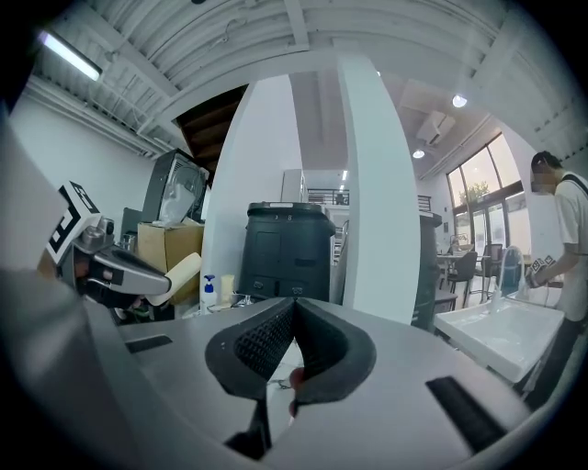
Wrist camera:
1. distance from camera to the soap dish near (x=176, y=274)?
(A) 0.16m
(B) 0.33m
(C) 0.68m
(A)
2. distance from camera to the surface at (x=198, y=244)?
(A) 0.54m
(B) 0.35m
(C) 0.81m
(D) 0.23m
(C)
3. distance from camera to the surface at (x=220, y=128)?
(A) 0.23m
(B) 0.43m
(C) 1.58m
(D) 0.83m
(C)
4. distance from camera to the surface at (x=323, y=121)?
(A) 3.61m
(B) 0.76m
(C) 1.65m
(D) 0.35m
(A)
